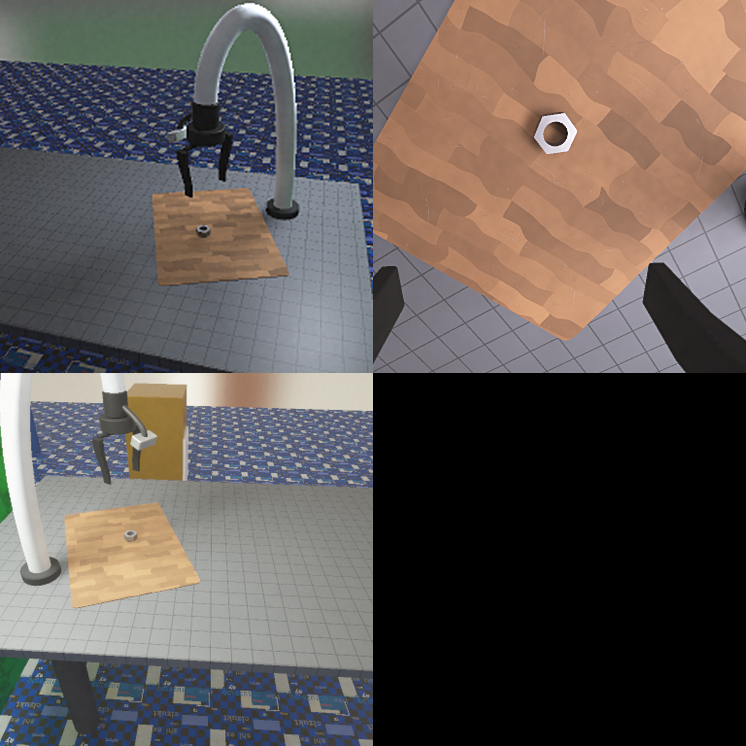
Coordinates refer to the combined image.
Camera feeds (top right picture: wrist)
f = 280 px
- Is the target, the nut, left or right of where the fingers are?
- Right.
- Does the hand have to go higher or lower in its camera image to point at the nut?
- Up.
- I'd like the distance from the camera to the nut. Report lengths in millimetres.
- 247 millimetres.
